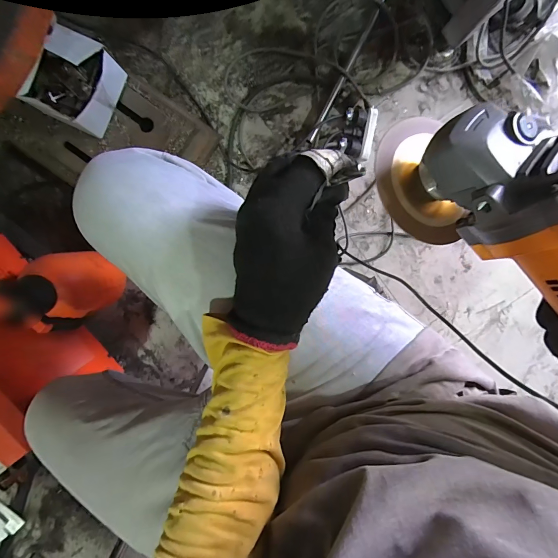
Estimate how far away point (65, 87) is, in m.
0.565
